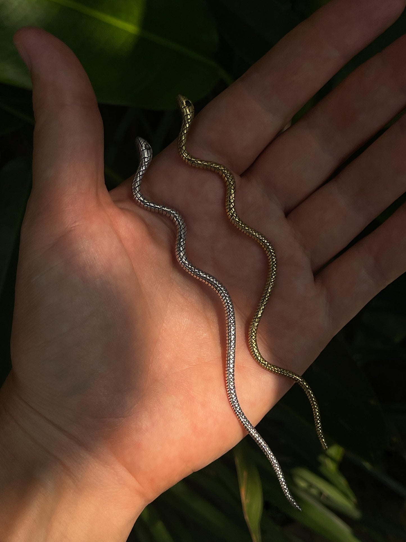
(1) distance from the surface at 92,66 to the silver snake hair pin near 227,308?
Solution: ~9 cm
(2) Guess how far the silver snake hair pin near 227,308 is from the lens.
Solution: ~24 cm
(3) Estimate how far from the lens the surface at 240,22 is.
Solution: ~24 cm
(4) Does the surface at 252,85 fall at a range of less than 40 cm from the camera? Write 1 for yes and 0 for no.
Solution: 1
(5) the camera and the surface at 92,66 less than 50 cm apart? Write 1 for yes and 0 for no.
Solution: 1
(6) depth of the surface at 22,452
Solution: ~21 cm
